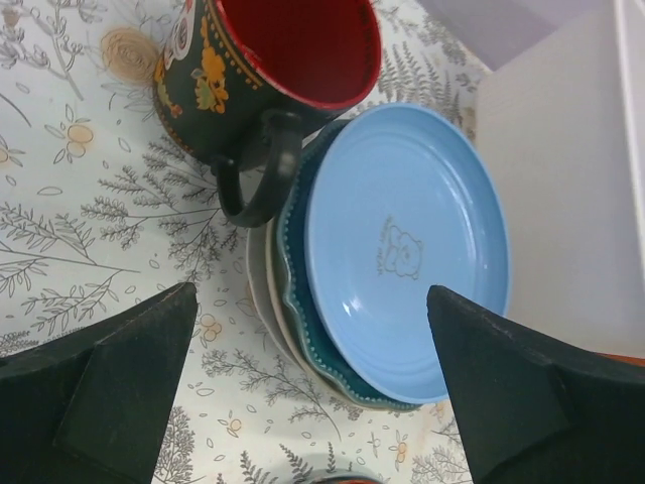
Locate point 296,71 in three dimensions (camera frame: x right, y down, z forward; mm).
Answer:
(-13, -125, 281)

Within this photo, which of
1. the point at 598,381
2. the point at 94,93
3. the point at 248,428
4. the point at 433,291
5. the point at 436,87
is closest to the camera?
the point at 598,381

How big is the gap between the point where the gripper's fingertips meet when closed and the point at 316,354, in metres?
0.081

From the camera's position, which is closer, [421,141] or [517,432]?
[517,432]

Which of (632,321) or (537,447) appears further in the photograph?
(632,321)

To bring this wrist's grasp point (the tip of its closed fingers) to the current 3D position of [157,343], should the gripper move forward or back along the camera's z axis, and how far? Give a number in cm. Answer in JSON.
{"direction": "back", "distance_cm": 3.5}

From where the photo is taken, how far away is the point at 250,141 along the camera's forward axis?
0.750ft

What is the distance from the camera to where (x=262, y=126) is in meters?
0.208

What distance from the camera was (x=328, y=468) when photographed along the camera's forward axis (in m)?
0.296

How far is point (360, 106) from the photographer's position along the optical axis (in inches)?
14.55

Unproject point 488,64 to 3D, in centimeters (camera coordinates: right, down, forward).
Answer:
(22.5, -23.6, 50.8)

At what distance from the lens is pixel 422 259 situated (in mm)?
292

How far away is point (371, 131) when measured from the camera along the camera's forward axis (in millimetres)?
259

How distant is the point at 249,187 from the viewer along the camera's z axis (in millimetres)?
290

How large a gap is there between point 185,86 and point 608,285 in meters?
0.322

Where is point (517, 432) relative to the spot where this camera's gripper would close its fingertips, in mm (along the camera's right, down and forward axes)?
(45, 22, -65)

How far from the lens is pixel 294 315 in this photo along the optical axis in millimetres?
215

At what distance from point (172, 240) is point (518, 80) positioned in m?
0.372

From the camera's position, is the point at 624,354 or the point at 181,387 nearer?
the point at 181,387

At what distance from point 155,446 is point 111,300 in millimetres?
138

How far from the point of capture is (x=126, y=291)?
23.4 cm

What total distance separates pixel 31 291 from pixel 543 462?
23.6cm

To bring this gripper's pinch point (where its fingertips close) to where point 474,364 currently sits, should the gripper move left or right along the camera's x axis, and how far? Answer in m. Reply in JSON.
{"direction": "right", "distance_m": 0.045}

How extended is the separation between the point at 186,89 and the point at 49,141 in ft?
0.277

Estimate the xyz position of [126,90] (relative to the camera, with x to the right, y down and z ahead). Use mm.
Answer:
(-120, -99, 250)

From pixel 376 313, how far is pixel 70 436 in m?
0.203

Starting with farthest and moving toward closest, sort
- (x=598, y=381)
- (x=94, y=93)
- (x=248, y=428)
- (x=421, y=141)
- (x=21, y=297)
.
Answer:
1. (x=421, y=141)
2. (x=248, y=428)
3. (x=94, y=93)
4. (x=21, y=297)
5. (x=598, y=381)
